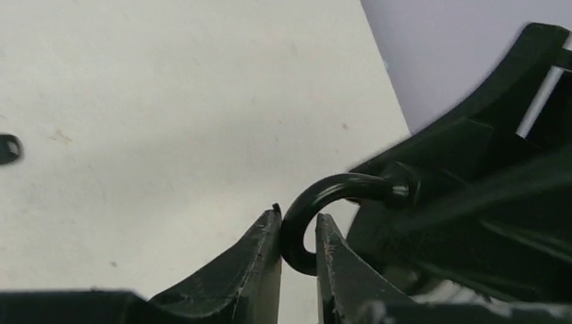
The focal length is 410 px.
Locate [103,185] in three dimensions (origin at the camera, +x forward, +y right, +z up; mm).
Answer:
(405, -175, -23)

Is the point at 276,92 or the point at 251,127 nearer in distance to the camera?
the point at 251,127

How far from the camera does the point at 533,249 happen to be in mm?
142

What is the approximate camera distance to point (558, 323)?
1.19 inches

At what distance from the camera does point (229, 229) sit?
473 mm

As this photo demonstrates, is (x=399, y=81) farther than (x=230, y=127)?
Yes

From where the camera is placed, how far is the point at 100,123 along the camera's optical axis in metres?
0.42

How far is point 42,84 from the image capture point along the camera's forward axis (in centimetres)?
40.2

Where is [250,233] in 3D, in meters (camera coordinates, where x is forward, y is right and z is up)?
(0.118, -0.010, -0.021)

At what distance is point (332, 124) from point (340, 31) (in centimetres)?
20.4

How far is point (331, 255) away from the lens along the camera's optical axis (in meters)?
0.10

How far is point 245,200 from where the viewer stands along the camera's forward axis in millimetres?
498

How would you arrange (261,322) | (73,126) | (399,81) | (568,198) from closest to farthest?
(261,322) → (568,198) → (73,126) → (399,81)

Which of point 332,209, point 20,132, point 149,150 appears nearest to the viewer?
point 20,132

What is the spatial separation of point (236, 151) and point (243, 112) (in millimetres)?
59

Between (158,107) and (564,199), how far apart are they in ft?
1.37

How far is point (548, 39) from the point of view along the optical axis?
0.559 feet

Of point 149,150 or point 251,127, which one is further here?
point 251,127

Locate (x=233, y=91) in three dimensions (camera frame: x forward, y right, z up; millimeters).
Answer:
(543, -67, 92)

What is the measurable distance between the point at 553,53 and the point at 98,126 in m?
0.39

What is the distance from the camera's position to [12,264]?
34.1 centimetres

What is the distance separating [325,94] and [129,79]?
1.003ft

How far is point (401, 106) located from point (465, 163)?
0.67 m
